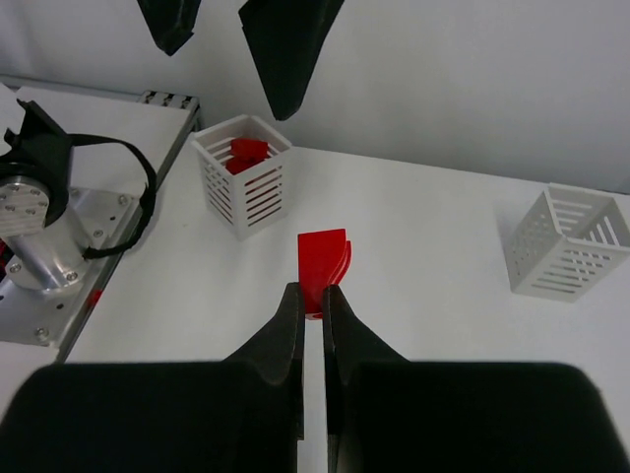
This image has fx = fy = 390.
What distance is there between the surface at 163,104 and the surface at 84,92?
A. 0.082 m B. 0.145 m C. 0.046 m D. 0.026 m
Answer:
B. 0.145 m
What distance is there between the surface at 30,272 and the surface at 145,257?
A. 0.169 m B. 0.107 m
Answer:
B. 0.107 m
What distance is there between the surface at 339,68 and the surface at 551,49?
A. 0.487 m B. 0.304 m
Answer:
B. 0.304 m
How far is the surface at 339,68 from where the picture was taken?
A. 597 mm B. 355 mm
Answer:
A. 597 mm
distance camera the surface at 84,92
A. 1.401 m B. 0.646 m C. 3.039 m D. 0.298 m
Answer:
B. 0.646 m
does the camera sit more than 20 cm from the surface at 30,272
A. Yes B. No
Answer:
A. Yes
